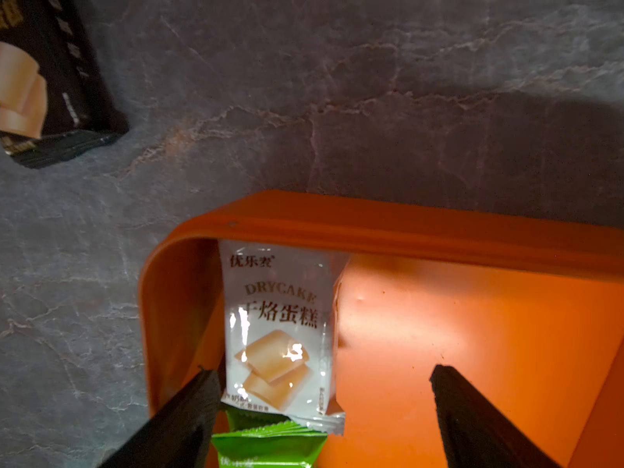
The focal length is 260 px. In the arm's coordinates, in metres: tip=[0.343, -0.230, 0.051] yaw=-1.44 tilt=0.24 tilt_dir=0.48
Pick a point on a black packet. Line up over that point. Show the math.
Black packet: pixel (23, 51)
Going straight down, the gripper lands at: (328, 369)
Error right in the image ≈ -0.118 m
Error up in the image ≈ 0.111 m
Image right, in the arm's axes = (cos(yaw), sin(yaw)) = (cos(-1.44), sin(-1.44)) = (0.130, -0.991)
Image up, in the arm's axes = (-sin(yaw), cos(yaw)) = (0.991, 0.130)
Move = error right * image right + error up * image up = -0.118 * (0.130, -0.991) + 0.111 * (0.991, 0.130) = (0.095, 0.131) m
Target = tip + move = (0.343, -0.230) + (0.095, 0.131) = (0.438, -0.099) m
Distance to move = sqrt(0.095^2 + 0.131^2) = 0.162 m
Lined up before moving (within 0.02 m)? 0.162 >= 0.02, so no
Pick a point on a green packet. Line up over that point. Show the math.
Green packet: pixel (278, 444)
Going straight down, the gripper lands at: (328, 369)
Error right in the image ≈ -0.023 m
Error up in the image ≈ -0.042 m
Image right, in the arm's axes = (cos(yaw), sin(yaw)) = (cos(-1.44), sin(-1.44)) = (0.130, -0.991)
Image up, in the arm's axes = (-sin(yaw), cos(yaw)) = (0.991, 0.130)
Move = error right * image right + error up * image up = -0.023 * (0.130, -0.991) + (-0.042) * (0.991, 0.130) = (-0.045, 0.017) m
Target = tip + move = (0.343, -0.230) + (-0.045, 0.017) = (0.298, -0.213) m
Distance to move = sqrt((-0.045)^2 + 0.017^2) = 0.048 m
Lined up before moving (within 0.02 m)? 0.048 >= 0.02, so no
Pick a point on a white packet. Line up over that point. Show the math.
White packet: pixel (278, 281)
Going straight down, the gripper lands at: (328, 369)
Error right in the image ≈ -0.018 m
Error up in the image ≈ 0.033 m
Image right, in the arm's axes = (cos(yaw), sin(yaw)) = (cos(-1.44), sin(-1.44)) = (0.130, -0.991)
Image up, in the arm's axes = (-sin(yaw), cos(yaw)) = (0.991, 0.130)
Move = error right * image right + error up * image up = -0.018 * (0.130, -0.991) + 0.033 * (0.991, 0.130) = (0.030, 0.022) m
Target = tip + move = (0.343, -0.230) + (0.030, 0.022) = (0.373, -0.208) m
Distance to move = sqrt(0.030^2 + 0.022^2) = 0.037 m
Lined up before moving (within 0.02 m)? 0.037 >= 0.02, so no
